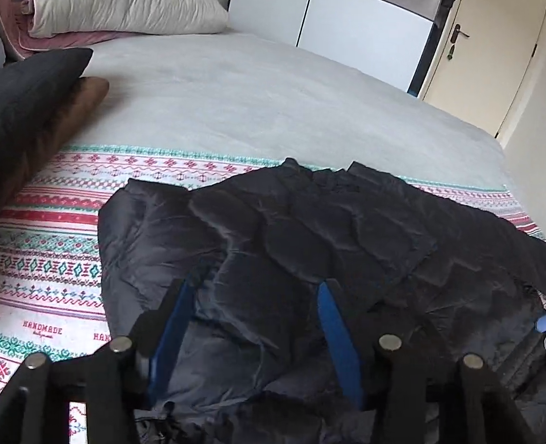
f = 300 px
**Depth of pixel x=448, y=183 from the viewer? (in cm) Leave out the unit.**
60.0

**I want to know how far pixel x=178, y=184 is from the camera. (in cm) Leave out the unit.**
36.9

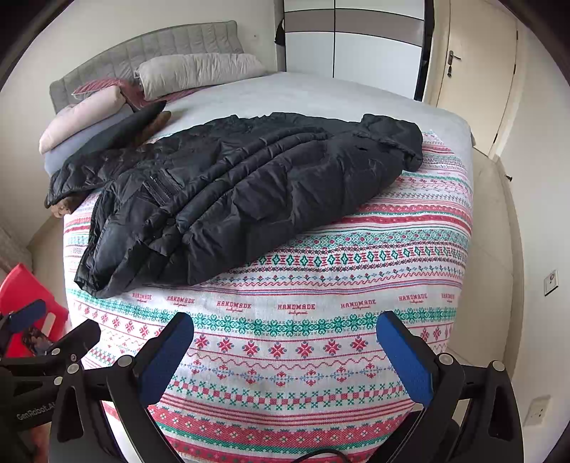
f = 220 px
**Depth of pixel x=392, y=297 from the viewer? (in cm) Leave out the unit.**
23.8

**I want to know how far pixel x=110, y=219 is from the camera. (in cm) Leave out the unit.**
21.6

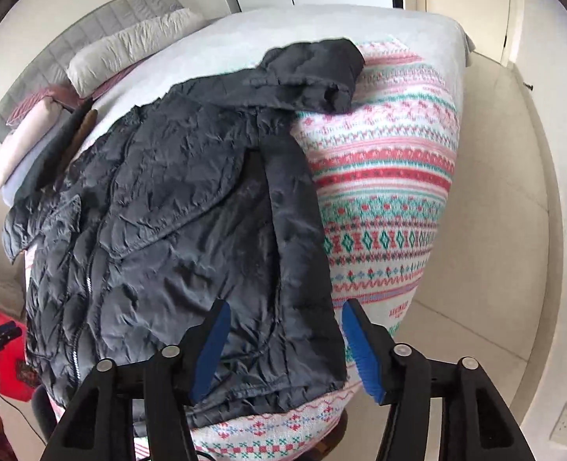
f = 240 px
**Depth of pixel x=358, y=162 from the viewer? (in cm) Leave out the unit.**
23.9

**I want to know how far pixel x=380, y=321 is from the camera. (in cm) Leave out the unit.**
17.7

